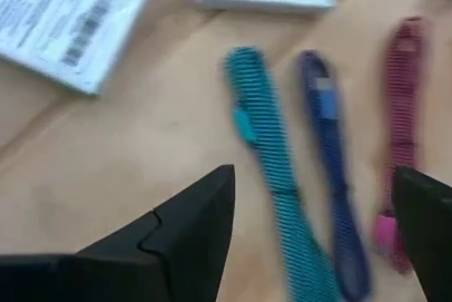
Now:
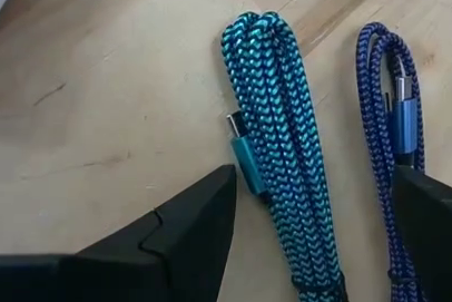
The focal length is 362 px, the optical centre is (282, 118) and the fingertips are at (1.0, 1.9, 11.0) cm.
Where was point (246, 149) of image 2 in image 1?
[243, 117]
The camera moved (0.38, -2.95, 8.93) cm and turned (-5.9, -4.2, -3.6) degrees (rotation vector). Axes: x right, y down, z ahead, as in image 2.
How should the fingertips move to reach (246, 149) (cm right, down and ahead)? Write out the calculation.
Match in image 1: (243, 117)
Lens distortion: small
With the camera's turn undone = (243, 117) rotated by (5.9, 4.2, 3.6) degrees = (271, 78)
Shift in y = 78 - 149 = -71 px
Pixels from centre = 78 - 118 = -40 px
Depth = (focal length * move down - pixels from centre * move ahead) / shift = (362 * (-2.95) - (-40) * 8.93) / (-71) = (-1067.9 - (-357.2)) / (-71) = -710.7 / (-71) = 10.0 cm
Right of the camera = (x - centre x) * depth / focal length = (246 - 282) * 10.0 / 362 = -1.0 cm
Down from the camera = (y - centre y) * depth / focal length = (149 - 118) * 10.0 / 362 = 0.9 cm
Offset = (right, down, depth) - fingertips = (-1.0, 0.9, 10.0) - (1.0, 1.9, 11.0) = (-2.0, -1.0, -1.0) cm
Is that point where the fingertips would close? maybe
